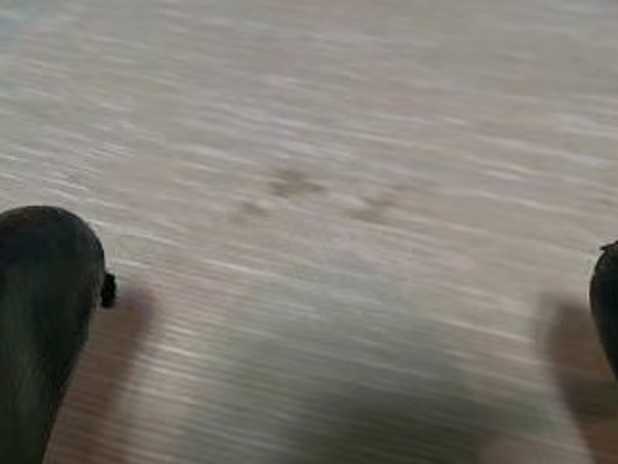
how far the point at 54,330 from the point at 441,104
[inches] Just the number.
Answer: 4.6
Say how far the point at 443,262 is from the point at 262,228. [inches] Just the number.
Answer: 1.3
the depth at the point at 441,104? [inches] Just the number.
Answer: 7.1
